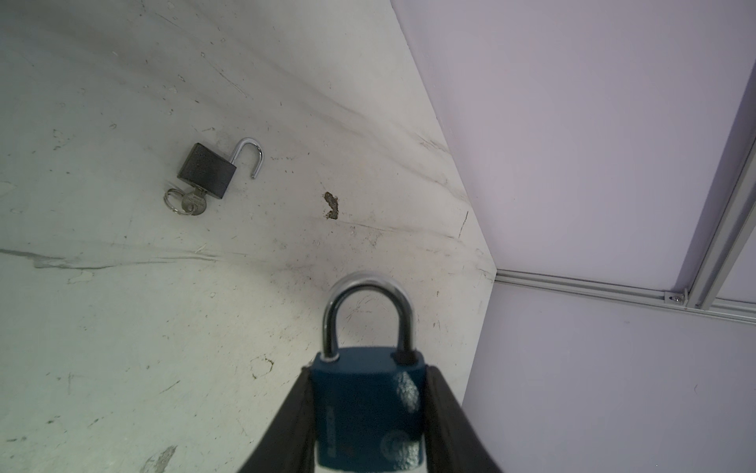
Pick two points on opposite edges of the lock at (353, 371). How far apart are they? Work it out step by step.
Physical size ≈ 3.7 cm
Edges: (310, 371), (425, 371)
Size in the image = 425 − 310 = 115 px
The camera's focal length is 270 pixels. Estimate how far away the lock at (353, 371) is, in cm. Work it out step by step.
Depth = focal length × physical size / size in the image = 270 × 3.7 / 115 = 8.7 cm
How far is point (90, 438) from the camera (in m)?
0.17
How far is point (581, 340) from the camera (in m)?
0.64
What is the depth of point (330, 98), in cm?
30.2
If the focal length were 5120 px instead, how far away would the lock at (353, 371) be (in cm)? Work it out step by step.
Depth = focal length × physical size / size in the image = 5120 × 3.7 / 115 = 164.7 cm
